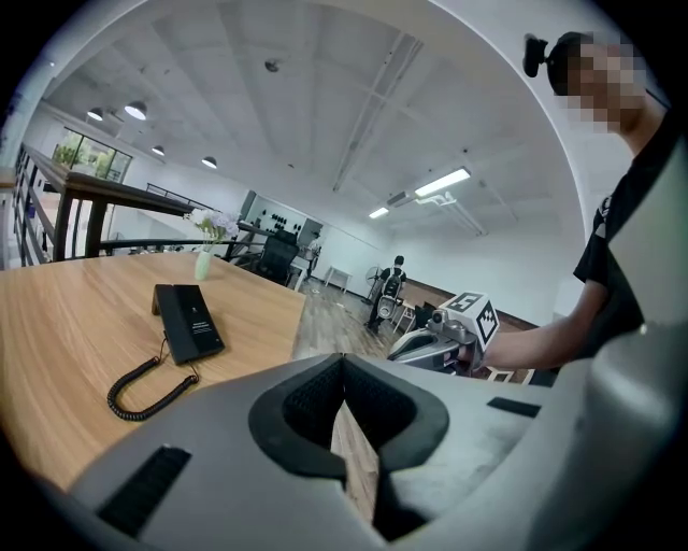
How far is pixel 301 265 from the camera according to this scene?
289.0 centimetres

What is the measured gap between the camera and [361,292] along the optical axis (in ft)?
19.283

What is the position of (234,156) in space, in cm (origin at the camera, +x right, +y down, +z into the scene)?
(-360.7, -398.1, 412.1)

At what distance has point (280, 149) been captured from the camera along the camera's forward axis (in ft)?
12.568

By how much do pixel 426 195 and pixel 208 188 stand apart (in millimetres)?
6513

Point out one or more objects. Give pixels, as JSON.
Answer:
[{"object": "telephone", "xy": [188, 322]}]

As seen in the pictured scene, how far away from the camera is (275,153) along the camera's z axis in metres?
4.102

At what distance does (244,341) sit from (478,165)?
10.573 feet

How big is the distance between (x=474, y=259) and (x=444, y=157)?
6.570 ft

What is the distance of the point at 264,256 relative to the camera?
7.571 ft

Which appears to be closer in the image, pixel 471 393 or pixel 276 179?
pixel 471 393

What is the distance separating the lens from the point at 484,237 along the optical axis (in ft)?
8.602

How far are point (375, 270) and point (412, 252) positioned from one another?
1561 millimetres

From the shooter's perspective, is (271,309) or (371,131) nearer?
(271,309)

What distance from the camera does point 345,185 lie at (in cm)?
468.2

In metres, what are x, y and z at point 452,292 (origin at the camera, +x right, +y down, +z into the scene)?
(2.259, 0.347, 2.991)

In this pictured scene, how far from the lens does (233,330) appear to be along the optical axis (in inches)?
16.33

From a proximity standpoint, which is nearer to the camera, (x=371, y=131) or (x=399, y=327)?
(x=371, y=131)
